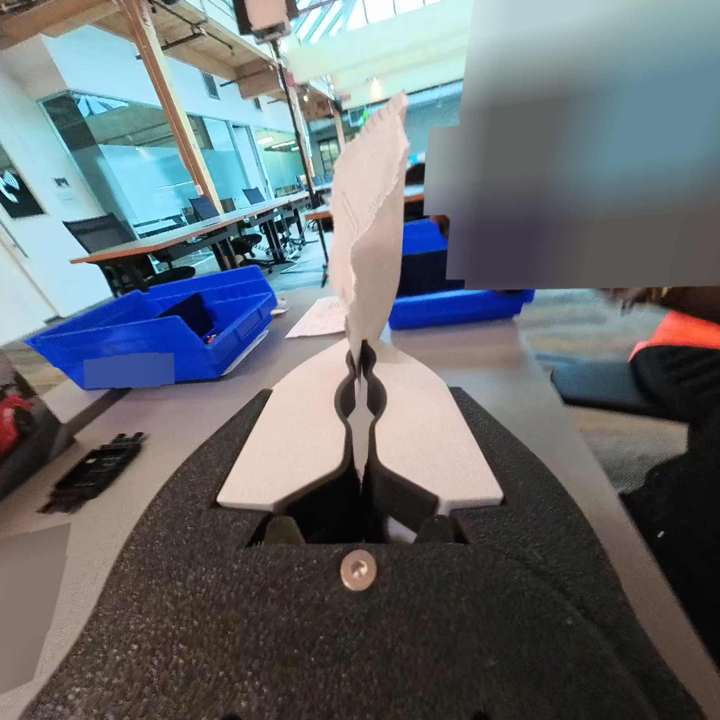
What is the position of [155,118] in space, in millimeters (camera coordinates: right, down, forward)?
(-3320, -3930, 4912)

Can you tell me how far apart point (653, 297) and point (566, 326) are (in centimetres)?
161.0

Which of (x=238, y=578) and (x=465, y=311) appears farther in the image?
(x=465, y=311)

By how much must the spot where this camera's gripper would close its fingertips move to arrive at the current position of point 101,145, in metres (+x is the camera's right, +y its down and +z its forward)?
(-3.548, -2.928, 3.995)

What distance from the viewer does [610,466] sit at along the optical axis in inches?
37.09

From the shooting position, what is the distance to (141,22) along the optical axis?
3254 mm

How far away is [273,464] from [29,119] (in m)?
6.389

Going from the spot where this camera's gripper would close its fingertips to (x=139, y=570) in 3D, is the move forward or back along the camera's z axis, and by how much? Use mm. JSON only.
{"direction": "back", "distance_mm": 91}

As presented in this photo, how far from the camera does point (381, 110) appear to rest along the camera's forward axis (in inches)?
3.63

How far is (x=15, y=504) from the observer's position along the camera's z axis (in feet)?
0.975

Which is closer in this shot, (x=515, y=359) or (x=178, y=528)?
(x=178, y=528)

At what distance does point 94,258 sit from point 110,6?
11.341ft

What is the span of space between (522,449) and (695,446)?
245 millimetres

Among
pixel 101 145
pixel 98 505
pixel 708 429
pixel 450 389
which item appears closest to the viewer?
pixel 450 389

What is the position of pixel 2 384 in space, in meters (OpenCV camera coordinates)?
(-0.363, 0.025, 0.307)

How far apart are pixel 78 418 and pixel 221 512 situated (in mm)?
506

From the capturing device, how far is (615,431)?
104.1 centimetres

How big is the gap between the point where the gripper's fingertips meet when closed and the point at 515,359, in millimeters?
270

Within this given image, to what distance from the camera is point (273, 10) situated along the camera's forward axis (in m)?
1.555

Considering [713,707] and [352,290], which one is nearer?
[352,290]

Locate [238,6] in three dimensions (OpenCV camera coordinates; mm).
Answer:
(-626, -1820, 1554)

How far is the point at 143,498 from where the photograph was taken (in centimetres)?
27.4

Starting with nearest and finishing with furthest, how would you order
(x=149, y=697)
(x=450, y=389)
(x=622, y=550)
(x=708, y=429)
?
(x=149, y=697), (x=450, y=389), (x=622, y=550), (x=708, y=429)

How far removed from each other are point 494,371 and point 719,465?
0.571 feet

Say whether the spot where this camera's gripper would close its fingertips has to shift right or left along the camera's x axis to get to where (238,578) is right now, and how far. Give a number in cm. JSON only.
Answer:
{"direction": "left", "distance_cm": 2.0}

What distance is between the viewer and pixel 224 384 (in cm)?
42.1

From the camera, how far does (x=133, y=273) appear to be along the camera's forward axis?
2.171m
